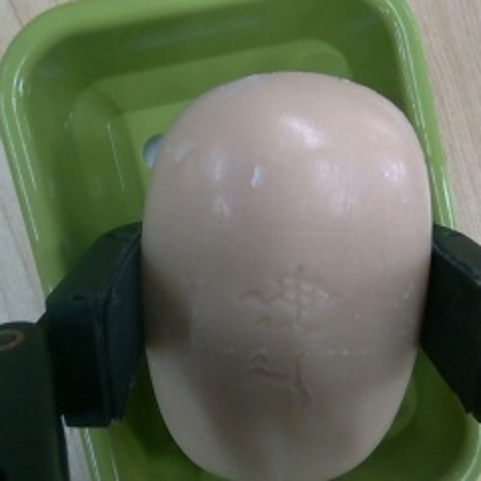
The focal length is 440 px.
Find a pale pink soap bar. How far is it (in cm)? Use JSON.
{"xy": [287, 219], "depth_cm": 7.1}
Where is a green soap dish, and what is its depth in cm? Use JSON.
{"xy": [109, 65], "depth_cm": 10.4}
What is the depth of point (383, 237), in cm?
7.6
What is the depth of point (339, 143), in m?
0.072
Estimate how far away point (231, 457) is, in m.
0.085
